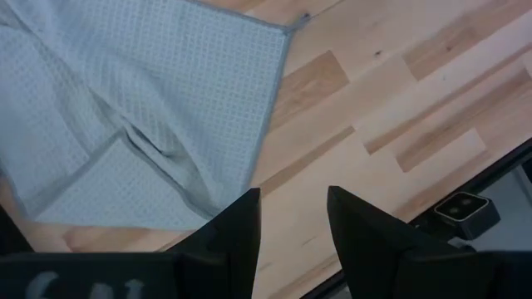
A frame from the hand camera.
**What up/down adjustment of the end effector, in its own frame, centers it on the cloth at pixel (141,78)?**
up by 3.1 cm

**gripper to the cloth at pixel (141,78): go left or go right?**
left

